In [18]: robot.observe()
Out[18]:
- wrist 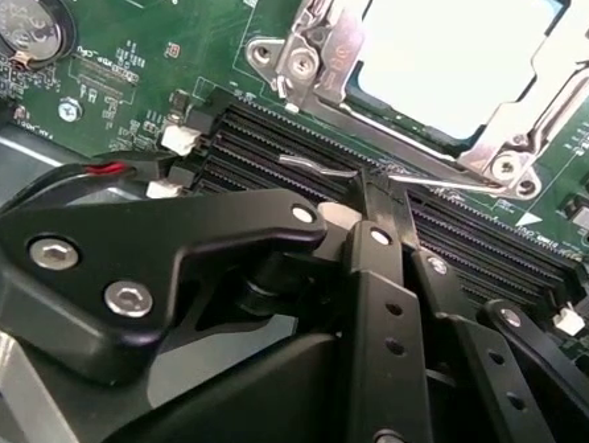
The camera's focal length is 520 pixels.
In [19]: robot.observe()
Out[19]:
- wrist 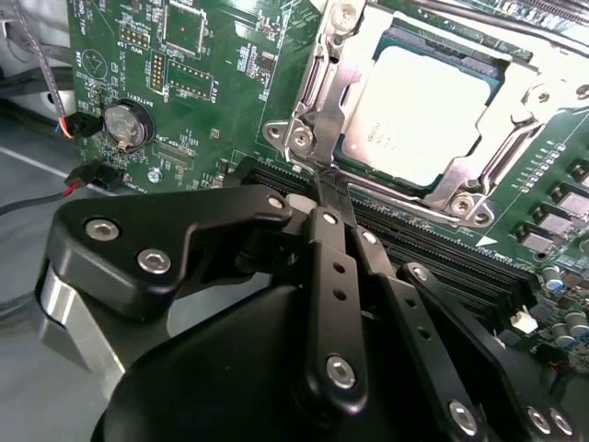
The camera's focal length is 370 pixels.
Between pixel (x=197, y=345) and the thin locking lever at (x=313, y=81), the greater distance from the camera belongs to the thin locking lever at (x=313, y=81).
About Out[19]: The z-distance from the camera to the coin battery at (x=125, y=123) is 164 millimetres.
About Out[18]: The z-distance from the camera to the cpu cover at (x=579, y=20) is 132 millimetres.
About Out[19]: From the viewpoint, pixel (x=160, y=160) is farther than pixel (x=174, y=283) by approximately 108 millimetres.
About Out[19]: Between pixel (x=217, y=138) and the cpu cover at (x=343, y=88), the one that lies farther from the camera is pixel (x=217, y=138).
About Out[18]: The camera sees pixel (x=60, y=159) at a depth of 188 millimetres.
